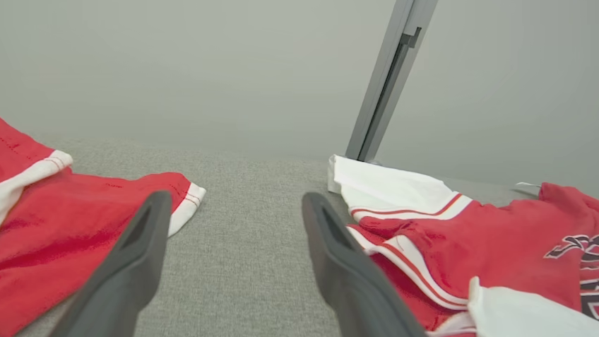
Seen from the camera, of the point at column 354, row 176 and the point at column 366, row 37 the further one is the point at column 366, row 37.
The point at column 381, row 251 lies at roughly 231 mm from the camera.
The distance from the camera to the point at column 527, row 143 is 778 mm.
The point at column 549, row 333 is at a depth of 198 mm.
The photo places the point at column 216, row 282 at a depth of 210 mm.
